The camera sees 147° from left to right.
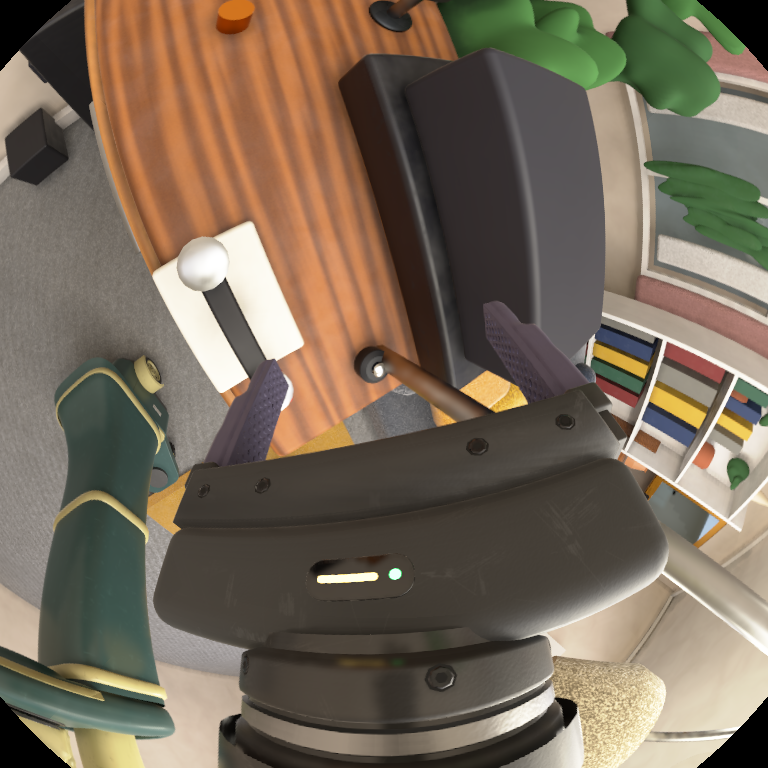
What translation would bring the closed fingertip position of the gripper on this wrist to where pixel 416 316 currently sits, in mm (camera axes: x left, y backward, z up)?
(-46, -237, 70)

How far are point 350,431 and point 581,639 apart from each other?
3889mm

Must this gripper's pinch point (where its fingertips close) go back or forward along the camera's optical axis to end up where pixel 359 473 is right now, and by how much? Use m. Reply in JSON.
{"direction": "back", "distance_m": 0.090}

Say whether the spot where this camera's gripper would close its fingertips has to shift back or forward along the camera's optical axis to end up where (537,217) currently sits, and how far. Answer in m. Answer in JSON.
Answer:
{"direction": "forward", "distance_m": 0.046}

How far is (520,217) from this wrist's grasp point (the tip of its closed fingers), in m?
0.171

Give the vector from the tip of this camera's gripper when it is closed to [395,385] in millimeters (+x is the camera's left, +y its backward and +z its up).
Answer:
(-20, -310, -22)

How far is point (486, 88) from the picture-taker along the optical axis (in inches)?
5.45

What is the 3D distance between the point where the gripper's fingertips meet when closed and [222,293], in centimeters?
13.9

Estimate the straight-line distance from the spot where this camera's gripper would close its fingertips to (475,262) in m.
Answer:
0.189

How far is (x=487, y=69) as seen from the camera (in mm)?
124

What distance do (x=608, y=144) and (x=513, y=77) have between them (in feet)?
7.148

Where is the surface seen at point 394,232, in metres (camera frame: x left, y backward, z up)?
(-0.012, -0.322, 0.179)

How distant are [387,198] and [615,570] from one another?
0.356 meters

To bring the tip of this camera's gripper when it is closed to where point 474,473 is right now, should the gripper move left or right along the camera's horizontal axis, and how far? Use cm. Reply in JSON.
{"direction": "right", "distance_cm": 2.0}

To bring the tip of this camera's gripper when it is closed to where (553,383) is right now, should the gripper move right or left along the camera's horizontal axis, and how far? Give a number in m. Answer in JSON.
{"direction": "right", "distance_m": 0.056}

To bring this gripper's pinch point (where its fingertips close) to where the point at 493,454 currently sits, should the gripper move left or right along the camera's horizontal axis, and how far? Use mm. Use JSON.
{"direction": "right", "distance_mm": 24}

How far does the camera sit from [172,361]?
101.7 cm

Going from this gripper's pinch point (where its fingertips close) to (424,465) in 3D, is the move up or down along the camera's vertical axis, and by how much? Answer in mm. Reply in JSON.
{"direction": "down", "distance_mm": 36}

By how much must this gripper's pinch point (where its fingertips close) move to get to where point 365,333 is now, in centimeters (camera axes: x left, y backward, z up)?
(2.2, -24.3, 4.8)

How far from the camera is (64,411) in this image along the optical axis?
582 mm
